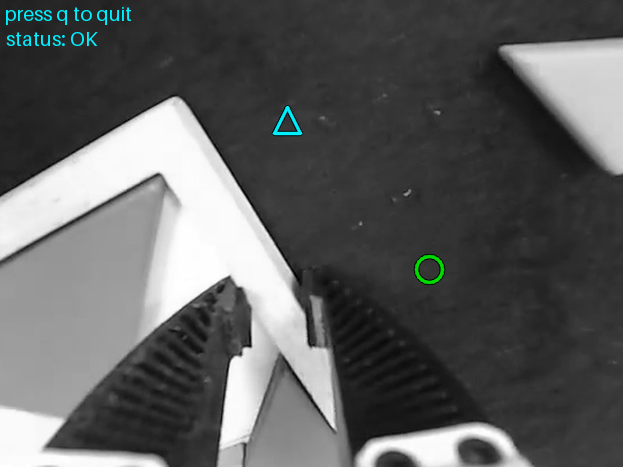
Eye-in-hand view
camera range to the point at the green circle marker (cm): 12.6
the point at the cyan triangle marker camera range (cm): 10.8
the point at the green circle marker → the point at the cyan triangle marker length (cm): 5.0
